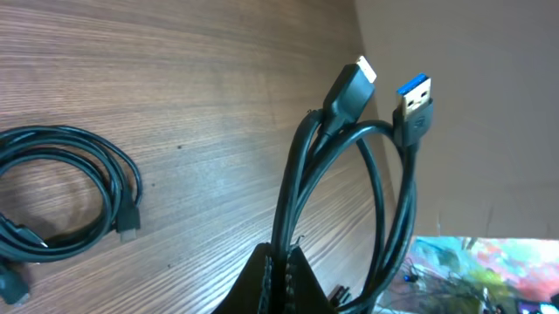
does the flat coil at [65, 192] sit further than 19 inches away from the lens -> No.
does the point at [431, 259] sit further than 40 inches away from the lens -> Yes.
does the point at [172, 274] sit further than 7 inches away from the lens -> Yes.
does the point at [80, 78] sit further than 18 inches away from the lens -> No.
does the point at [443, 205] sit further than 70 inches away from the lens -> No.
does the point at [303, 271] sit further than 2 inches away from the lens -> Yes.
